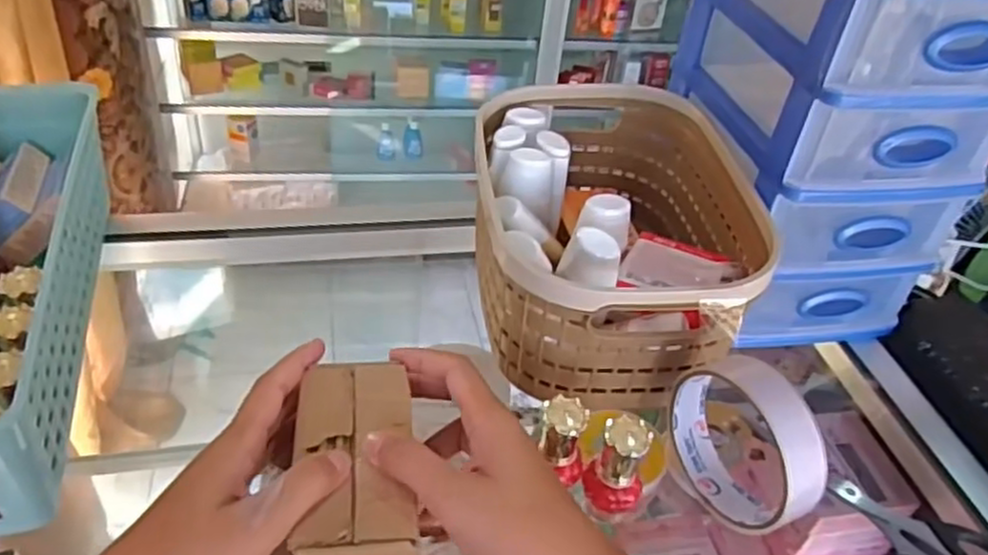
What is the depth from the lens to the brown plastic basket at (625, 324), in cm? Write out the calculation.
Edge pixels: (625, 83), (625, 409)
Physical span parallel to the image plane ~ 21.0 cm
Span in pixels = 409 - 83 = 326 px
Focal length ~ 730 px
Distance from the camera = focal length * physical span / span in pixels = 730 * 21.0 / 326 = 47.0 cm
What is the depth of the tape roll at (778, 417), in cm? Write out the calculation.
Edge pixels: (714, 362), (784, 525)
Physical span parallel to the image plane ~ 8.9 cm
Span in pixels = sqrt((784 - 714)**2 + (525 - 362)**2) = 177 px
Distance from the camera = focal length * physical span / span in pixels = 730 * 8.9 / 177 = 36.7 cm
